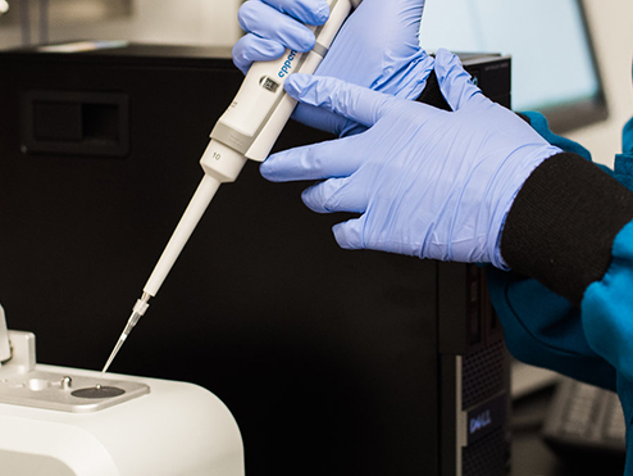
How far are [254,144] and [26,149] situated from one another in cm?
34

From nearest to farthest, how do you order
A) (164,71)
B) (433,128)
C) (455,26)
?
(433,128)
(164,71)
(455,26)

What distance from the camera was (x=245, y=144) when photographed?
0.85 metres

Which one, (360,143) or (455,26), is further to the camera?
(455,26)

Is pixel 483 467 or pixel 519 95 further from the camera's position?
pixel 519 95

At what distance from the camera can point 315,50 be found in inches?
33.7

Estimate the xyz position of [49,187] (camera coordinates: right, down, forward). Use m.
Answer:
(-0.23, -0.04, 1.10)

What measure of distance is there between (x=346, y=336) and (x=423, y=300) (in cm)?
7

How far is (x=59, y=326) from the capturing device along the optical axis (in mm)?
1112

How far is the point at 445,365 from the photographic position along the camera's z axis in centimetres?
99

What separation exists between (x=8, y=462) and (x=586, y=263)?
376 mm

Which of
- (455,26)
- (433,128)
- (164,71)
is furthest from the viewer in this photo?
(455,26)

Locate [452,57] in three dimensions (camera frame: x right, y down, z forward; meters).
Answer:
(0.10, -0.13, 0.89)

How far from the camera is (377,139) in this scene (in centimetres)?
81

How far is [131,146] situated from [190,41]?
74 cm

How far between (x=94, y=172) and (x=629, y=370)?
0.55m

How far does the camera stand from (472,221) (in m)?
0.76

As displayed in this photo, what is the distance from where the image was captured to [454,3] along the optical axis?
1552mm

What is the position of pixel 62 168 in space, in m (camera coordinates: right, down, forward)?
(-0.22, -0.06, 1.09)

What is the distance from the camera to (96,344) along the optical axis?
110 cm

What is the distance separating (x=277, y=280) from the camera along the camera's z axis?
1025 mm

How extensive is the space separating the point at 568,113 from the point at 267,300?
869mm

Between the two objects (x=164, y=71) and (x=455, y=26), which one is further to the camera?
(x=455, y=26)
